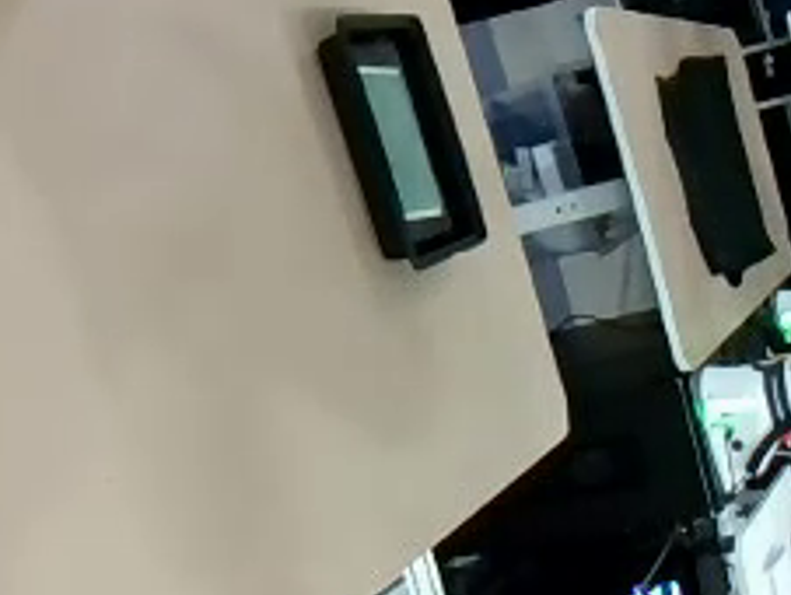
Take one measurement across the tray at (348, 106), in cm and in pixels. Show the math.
True span ≈ 19.3 cm
Edges: (362, 16), (442, 262)
Span in the image = √((442 - 362)² + (262 - 16)²) = 259 px
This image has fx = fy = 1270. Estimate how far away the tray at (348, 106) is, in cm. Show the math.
Depth = focal length × true span / span in the image = 1270 × 19.3 / 259 = 94.6 cm
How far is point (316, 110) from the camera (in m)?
0.852
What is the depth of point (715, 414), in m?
2.047
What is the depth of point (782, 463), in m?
2.258
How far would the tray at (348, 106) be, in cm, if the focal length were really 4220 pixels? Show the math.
Depth = focal length × true span / span in the image = 4220 × 19.3 / 259 = 314.5 cm
